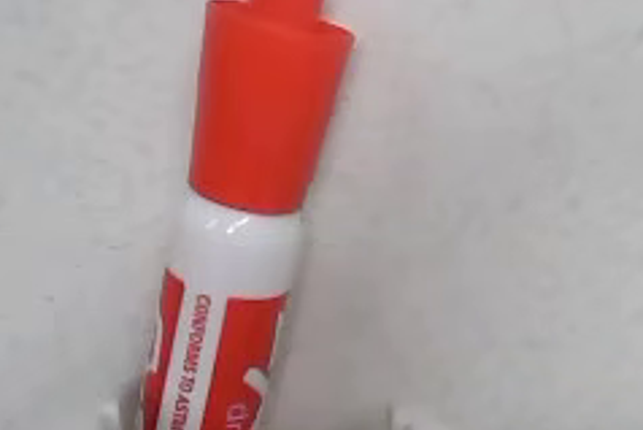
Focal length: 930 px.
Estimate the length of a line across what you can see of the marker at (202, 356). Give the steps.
Physical span ≈ 1.6 cm
Edge pixels: (153, 345), (272, 373)
Span in the image = √((272 - 153)² + (373 - 345)²) = 122 px
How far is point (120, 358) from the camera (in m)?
0.133
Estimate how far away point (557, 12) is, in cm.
11.4
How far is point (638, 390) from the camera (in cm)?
13.2
